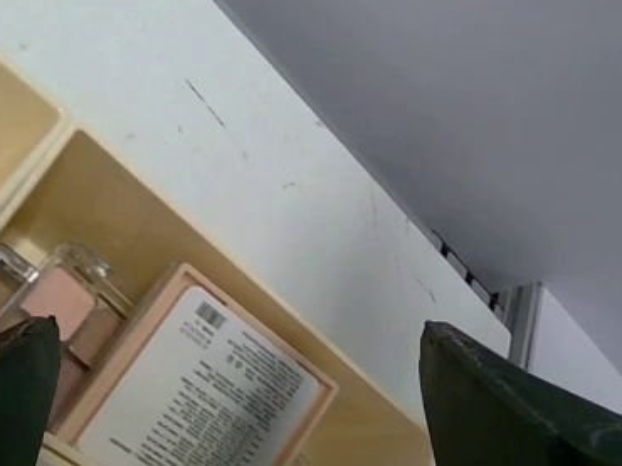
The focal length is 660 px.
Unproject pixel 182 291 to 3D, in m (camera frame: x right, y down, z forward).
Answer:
(-0.039, 0.018, 0.195)

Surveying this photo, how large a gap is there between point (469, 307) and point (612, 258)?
0.111 meters

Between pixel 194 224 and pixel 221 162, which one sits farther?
pixel 221 162

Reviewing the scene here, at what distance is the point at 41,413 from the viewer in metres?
0.134

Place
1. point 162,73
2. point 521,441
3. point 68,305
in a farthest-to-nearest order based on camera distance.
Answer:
point 162,73 > point 68,305 > point 521,441

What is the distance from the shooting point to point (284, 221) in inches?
12.57

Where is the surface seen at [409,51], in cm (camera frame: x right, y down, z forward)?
(5.4, -10.1, 37.7)

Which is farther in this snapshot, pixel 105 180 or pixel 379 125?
pixel 379 125

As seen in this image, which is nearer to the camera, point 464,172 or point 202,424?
point 202,424

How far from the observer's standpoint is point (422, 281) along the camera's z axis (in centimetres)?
38.8

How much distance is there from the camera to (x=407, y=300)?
37.2cm

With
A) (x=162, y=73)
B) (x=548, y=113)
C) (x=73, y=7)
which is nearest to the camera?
(x=73, y=7)

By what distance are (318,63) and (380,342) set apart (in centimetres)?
16.7

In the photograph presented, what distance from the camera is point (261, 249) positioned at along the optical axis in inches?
11.93

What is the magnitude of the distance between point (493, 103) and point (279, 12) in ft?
0.433

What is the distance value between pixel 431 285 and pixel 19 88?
0.917ft

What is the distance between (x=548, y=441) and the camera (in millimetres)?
83

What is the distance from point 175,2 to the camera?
1.013 ft

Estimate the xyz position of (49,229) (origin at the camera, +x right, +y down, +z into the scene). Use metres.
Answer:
(-0.085, -0.001, 0.210)

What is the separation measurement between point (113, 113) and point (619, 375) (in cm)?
45.5

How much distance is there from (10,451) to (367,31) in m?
0.311

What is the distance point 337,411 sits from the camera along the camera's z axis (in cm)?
24.1

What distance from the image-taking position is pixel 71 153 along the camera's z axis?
0.178 meters
